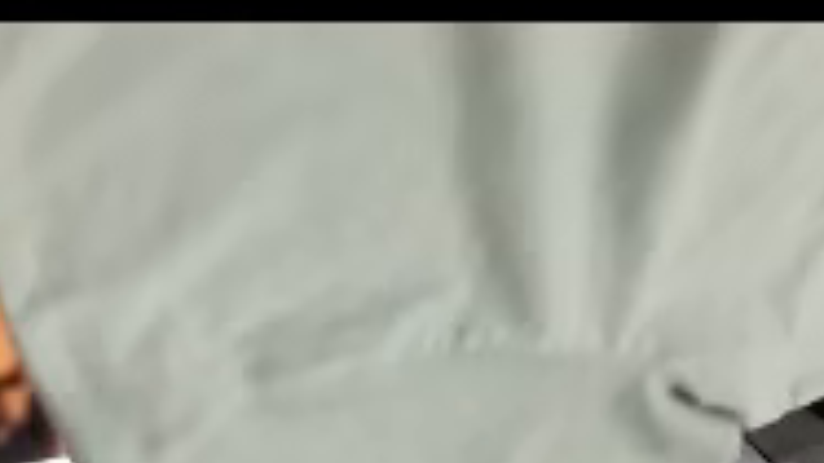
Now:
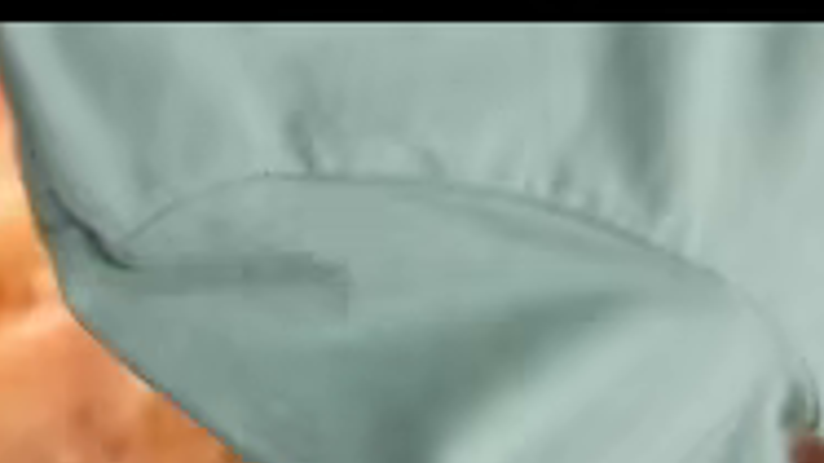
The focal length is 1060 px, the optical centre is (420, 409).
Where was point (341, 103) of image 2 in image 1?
[294, 333]
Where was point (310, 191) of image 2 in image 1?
[279, 394]
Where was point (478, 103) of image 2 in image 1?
[400, 297]
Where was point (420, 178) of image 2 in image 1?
[361, 358]
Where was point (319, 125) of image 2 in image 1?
[280, 350]
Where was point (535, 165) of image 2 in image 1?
[451, 320]
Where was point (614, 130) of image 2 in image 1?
[513, 278]
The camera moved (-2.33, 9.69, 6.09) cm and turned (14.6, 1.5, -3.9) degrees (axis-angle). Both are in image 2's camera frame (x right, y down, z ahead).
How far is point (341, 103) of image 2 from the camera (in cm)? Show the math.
In image 1: (294, 333)
Lens distortion: small
Without the rotation = (294, 333) rotated by (-14.6, -1.5, 3.9) degrees = (260, 596)
Shift in y = 596 - 103 = 493 px
Pixels from centre = 596 - 409 = 187 px
Depth = (focal length * move down - pixels from centre * move ahead) / shift = (1060 * 9.69 - 187 * 6.09) / 493 = (10271.4 - 1138.83) / 493 = 9132.57 / 493 = 18.5 cm
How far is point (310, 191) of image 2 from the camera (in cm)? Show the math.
In image 1: (279, 394)
Lens distortion: small
Without the rotation = (279, 394) rotated by (-14.6, -1.5, 3.9) degrees = (238, 658)
Shift in y = 658 - 191 = 467 px
Pixels from centre = 658 - 409 = 249 px
Depth = (focal length * move down - pixels from centre * move ahead) / shift = (1060 * 9.69 - 249 * 6.09) / 467 = (10271.4 - 1516.41) / 467 = 8754.99 / 467 = 18.7 cm
